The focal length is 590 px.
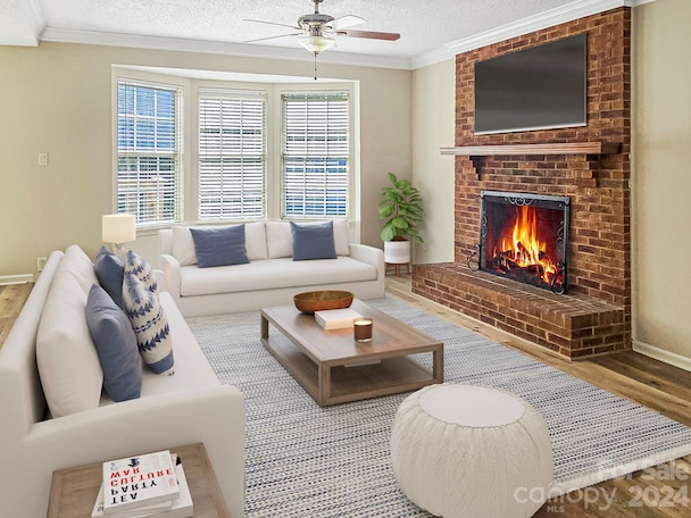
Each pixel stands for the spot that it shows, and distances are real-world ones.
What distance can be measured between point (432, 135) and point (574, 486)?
5.01 meters

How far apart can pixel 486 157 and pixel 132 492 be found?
484 cm

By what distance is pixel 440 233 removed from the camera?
6753 millimetres

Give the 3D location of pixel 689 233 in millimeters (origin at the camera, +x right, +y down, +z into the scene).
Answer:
(2248, -167, 3864)

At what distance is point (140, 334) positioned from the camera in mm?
2604

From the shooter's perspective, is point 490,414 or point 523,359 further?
point 523,359

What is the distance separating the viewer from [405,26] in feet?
17.6

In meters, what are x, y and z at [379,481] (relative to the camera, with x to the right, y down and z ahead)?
(0.14, 0.93, 2.50)

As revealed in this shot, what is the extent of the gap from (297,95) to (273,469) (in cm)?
547

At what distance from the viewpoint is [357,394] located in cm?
331

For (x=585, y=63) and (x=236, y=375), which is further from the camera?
(x=585, y=63)

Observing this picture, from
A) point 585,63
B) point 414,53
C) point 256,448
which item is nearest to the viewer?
point 256,448

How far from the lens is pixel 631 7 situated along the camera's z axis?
4.21 metres

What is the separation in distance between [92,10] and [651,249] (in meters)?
4.75

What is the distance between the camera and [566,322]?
408 cm

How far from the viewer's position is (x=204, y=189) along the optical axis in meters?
7.01

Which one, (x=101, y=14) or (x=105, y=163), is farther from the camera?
(x=105, y=163)

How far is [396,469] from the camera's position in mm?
2295

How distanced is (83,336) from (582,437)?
2.27m

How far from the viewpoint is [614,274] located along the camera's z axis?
4.38 meters

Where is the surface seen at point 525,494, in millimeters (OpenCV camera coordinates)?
(631, 826, 2084)

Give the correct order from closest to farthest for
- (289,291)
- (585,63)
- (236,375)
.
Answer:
(236,375) < (585,63) < (289,291)

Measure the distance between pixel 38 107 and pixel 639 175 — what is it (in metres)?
5.33
